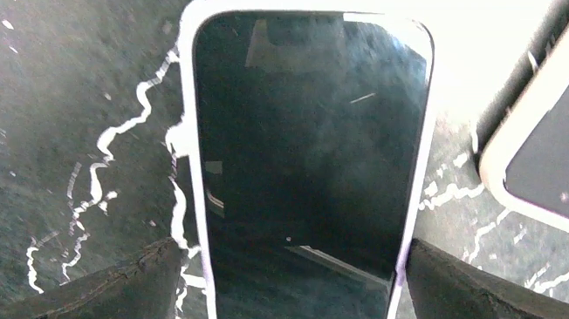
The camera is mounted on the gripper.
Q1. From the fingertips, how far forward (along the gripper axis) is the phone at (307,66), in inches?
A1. 0.8in

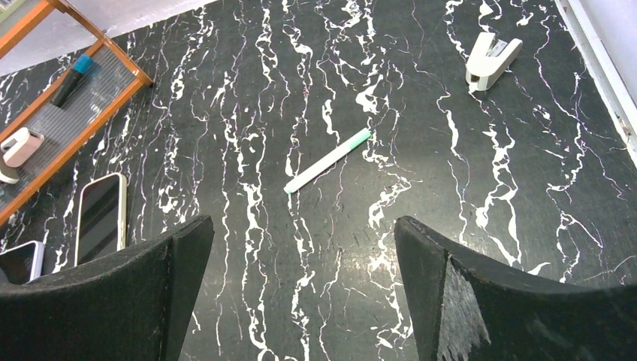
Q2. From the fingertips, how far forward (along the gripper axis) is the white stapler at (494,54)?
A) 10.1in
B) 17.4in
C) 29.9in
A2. A

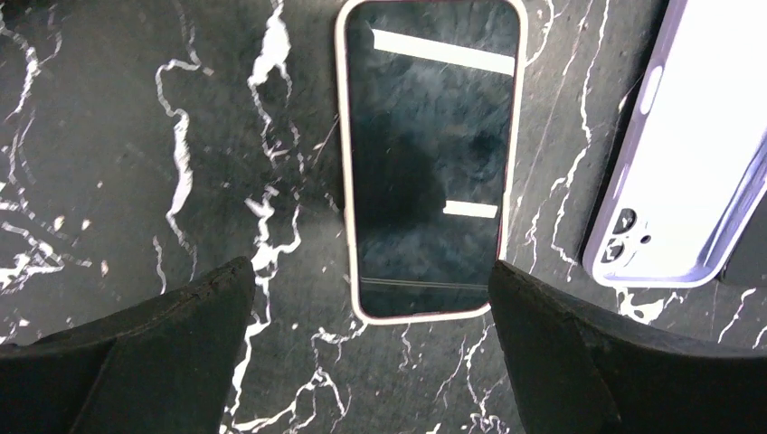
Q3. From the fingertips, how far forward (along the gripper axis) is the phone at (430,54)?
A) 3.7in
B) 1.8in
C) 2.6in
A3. C

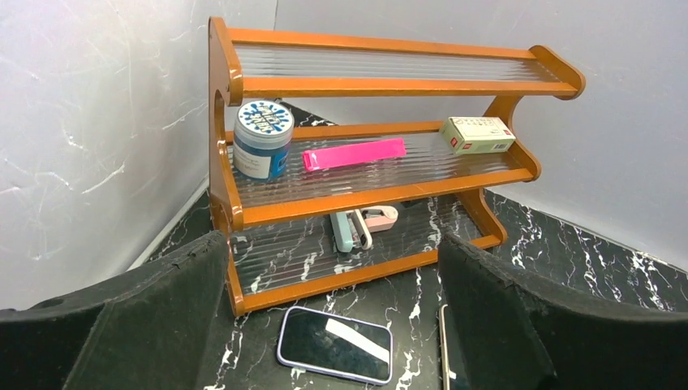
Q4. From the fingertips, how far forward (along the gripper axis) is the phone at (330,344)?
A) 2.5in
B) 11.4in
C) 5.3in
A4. A

